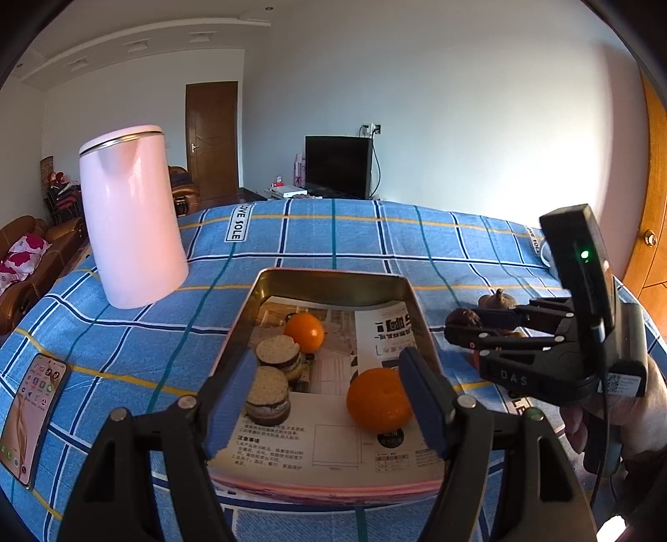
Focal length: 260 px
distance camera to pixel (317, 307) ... 27.1 cm
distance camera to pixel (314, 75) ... 178.2 cm
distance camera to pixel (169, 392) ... 16.4 cm
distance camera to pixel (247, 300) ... 20.6 cm
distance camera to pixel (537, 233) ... 44.1 cm
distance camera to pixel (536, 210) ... 87.2 cm
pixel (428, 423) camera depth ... 7.3 cm
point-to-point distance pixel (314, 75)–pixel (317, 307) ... 249.3 cm
